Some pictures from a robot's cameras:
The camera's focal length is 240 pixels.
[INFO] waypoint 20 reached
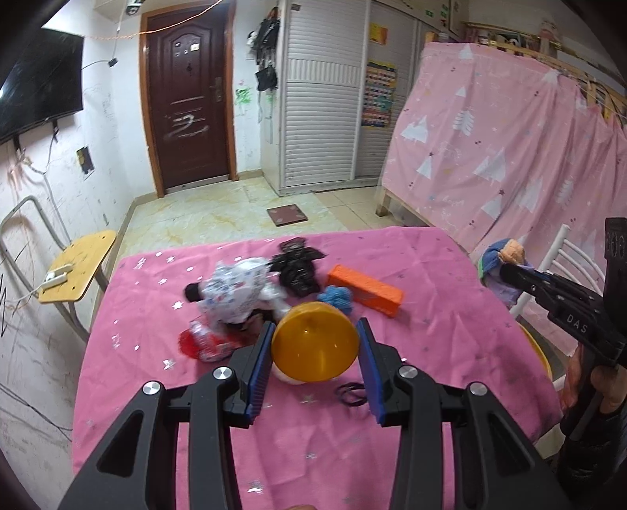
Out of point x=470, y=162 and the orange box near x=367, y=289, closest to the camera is the orange box near x=367, y=289.
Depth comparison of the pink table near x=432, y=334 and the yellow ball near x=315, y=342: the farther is the pink table.
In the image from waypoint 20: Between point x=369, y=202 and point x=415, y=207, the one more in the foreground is point x=415, y=207.
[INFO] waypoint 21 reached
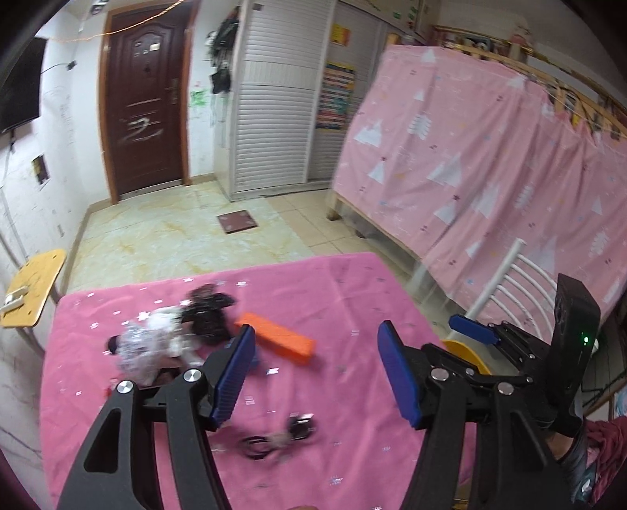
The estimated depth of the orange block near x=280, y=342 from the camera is 25 centimeters.
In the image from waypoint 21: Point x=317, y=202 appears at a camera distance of 223 centimeters.
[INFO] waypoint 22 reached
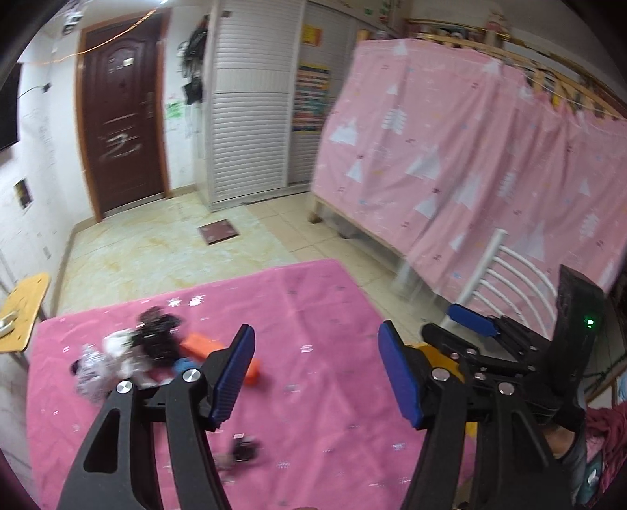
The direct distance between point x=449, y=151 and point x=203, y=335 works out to 132 centimeters.
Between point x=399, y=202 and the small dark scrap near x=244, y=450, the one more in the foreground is the small dark scrap near x=244, y=450.
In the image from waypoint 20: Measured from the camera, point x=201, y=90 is 175 centimeters away.
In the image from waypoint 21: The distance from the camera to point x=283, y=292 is 34 centimeters.
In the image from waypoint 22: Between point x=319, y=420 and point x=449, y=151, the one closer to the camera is point x=319, y=420.
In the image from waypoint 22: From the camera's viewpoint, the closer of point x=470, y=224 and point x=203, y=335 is point x=203, y=335.
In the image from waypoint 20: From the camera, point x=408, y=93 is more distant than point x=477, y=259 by 83 centimeters.
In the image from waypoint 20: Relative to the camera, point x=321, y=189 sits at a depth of 225 centimeters.
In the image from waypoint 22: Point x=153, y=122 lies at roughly 167 centimeters from the camera.
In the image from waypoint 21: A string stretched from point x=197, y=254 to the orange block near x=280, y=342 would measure 141 centimeters.
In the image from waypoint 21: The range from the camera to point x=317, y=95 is 179 centimeters.
